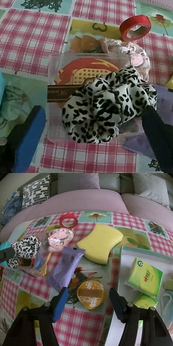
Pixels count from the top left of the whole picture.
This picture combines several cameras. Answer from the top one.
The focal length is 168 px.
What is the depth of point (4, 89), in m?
0.21
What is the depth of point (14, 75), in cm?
22.4
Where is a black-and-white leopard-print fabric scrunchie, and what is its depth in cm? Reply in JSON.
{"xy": [109, 109], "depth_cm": 12.0}
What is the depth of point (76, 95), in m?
0.14
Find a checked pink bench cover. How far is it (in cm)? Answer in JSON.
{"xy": [88, 155], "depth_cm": 18.7}
